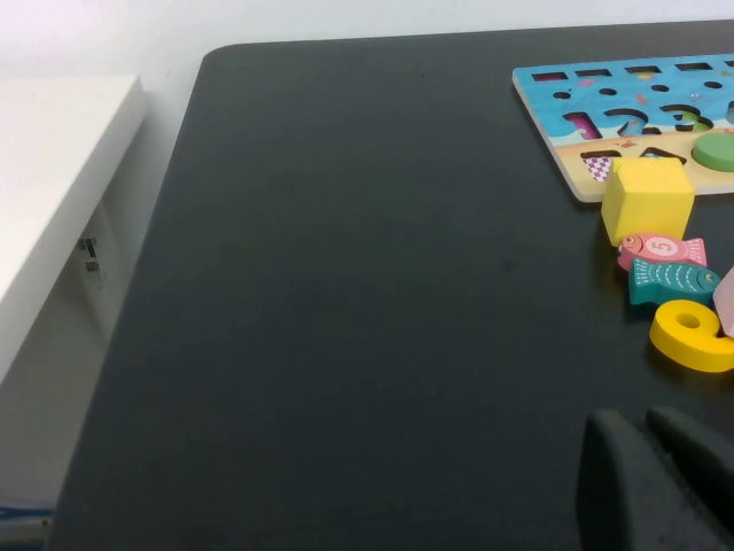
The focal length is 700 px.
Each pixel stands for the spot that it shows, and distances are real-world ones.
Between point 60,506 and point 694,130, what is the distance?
0.428 m

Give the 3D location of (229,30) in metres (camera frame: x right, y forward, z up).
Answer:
(-0.124, 0.623, 0.223)

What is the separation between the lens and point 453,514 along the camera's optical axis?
0.834 ft

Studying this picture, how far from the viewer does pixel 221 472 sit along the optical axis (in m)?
0.272

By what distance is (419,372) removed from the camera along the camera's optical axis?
0.309 meters

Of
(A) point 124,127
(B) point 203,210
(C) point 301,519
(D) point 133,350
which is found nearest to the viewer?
(C) point 301,519

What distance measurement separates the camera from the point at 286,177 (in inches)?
17.44

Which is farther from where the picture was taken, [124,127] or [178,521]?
[124,127]

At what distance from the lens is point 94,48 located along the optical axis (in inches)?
24.66

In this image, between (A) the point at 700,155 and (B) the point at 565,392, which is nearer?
(B) the point at 565,392

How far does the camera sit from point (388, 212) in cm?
40.8

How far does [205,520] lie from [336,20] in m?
0.488

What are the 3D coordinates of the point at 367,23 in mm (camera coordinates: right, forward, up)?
(-3, 627, 231)

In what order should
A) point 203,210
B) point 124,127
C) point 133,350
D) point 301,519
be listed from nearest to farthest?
point 301,519
point 133,350
point 203,210
point 124,127

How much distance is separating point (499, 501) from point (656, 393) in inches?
3.47

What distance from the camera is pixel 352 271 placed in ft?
1.201

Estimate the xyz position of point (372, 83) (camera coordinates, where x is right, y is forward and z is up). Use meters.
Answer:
(0.001, 0.551, 0.156)

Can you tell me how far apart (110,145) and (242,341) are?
0.302m

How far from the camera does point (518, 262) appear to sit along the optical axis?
1.205 ft

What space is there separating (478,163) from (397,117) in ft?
0.280

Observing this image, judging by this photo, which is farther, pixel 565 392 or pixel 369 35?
pixel 369 35

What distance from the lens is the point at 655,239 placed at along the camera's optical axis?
36.3 cm

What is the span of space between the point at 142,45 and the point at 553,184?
0.402m
